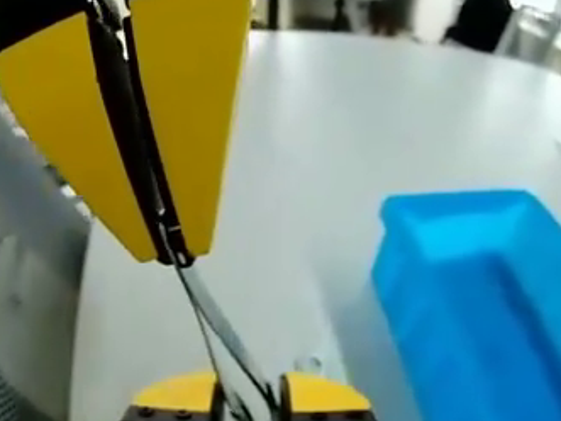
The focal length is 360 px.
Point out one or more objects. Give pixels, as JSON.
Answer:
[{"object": "thin metal tweezers", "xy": [212, 331]}]

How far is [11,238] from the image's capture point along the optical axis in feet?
0.56

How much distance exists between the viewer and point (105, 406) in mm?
133

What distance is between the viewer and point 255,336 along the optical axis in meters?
0.17

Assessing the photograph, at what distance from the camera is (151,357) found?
0.16m

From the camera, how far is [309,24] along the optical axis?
2485 mm

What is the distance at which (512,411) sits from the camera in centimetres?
13.9

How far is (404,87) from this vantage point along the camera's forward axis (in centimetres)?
47.0

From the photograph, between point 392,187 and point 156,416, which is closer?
point 156,416

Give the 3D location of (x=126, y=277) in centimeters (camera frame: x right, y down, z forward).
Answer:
(-8.7, 3.9, 19.1)

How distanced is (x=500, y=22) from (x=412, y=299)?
5.633 ft

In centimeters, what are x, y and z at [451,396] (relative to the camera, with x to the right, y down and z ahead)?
(7.1, 7.6, 12.2)

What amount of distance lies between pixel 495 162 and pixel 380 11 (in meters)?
2.18

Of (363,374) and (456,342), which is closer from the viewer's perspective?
(456,342)

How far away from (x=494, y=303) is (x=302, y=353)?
0.13 metres

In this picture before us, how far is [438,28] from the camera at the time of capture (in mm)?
3274

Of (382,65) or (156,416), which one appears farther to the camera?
(382,65)

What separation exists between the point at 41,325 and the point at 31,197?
7.8 centimetres
